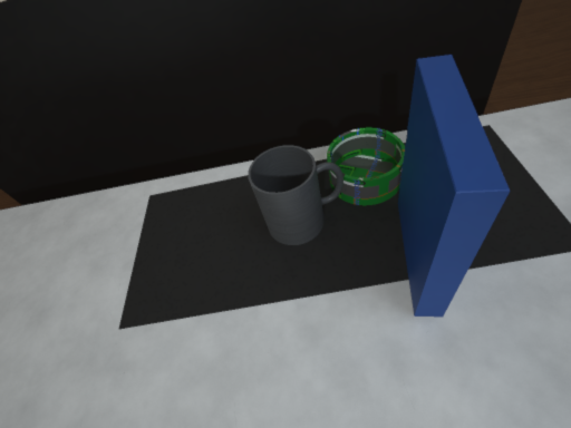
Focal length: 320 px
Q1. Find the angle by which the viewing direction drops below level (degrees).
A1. 51

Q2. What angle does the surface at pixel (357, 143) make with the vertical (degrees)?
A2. 0

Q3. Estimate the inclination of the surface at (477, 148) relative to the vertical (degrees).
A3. 90

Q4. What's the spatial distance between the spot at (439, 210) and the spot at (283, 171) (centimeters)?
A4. 25.9

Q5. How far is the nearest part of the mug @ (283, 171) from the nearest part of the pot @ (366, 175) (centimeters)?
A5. 0.6

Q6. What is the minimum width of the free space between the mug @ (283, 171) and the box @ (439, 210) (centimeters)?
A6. 7.7

